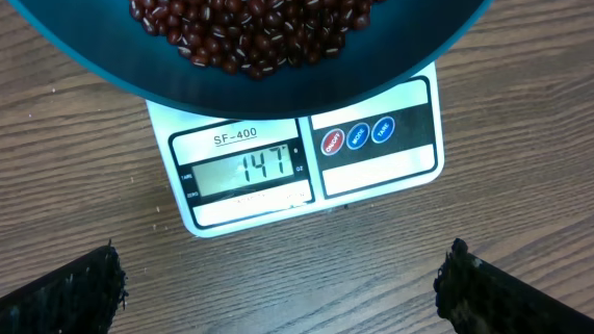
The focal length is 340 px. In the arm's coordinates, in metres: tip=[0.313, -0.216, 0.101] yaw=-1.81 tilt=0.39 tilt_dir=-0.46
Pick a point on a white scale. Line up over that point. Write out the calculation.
White scale: pixel (260, 172)
Where the gripper would land: (271, 195)
Error right in the image ≈ -0.006 m
Error up in the image ≈ 0.013 m
Image right, in the arm's axes = (cos(yaw), sin(yaw)) = (cos(-1.81), sin(-1.81)) = (-0.237, -0.972)
Image up, in the arm's axes = (-sin(yaw), cos(yaw)) = (0.972, -0.237)
Move = error right × image right + error up × image up = -0.006 × (-0.237, -0.972) + 0.013 × (0.972, -0.237) = (0.014, 0.003) m
New position = tip + move = (0.313, -0.216) + (0.014, 0.003) = (0.327, -0.213) m
Distance to move = √(0.014² + 0.003²) = 0.014 m
Lined up before moving (within 0.02 m)? 0.014 < 0.02, so yes
